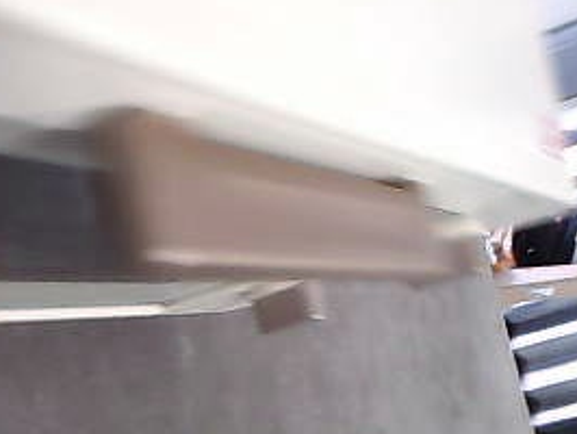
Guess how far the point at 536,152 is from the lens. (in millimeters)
Roughly 351 mm.
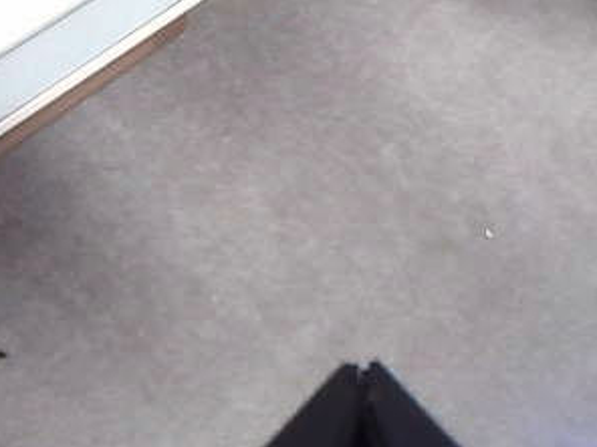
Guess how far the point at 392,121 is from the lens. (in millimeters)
Roughly 370 mm.
